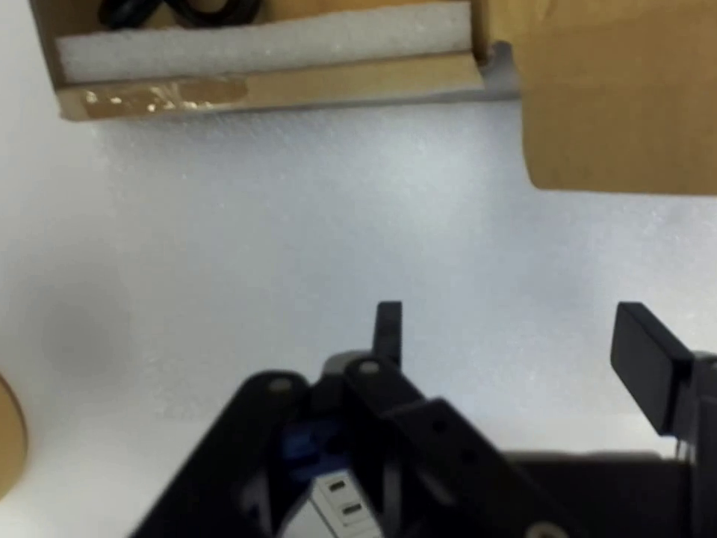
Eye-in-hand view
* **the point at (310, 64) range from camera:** 15.4cm.
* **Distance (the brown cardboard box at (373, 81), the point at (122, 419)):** 18.5cm.
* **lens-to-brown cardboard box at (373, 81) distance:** 14.9cm.
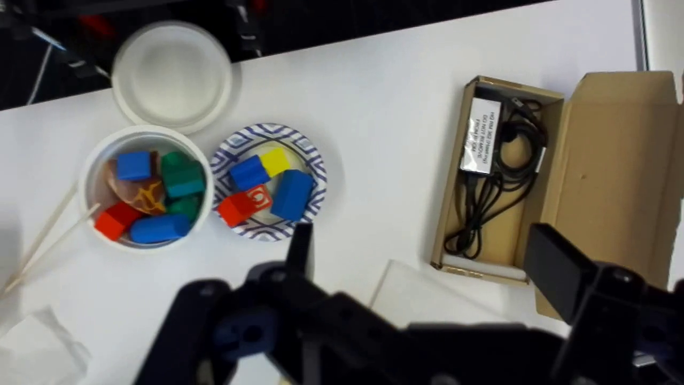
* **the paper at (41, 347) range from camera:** 52.0cm.
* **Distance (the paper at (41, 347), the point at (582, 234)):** 71.7cm.
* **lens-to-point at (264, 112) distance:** 54.2cm.
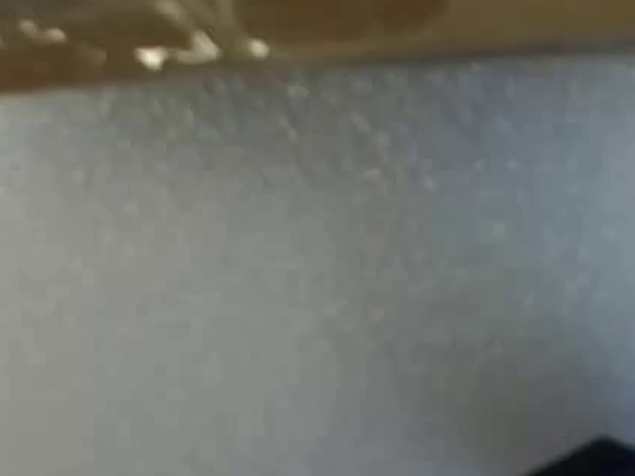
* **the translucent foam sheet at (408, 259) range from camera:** 15.2cm.
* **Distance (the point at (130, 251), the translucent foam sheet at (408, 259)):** 4.0cm.
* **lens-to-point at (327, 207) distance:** 15.5cm.
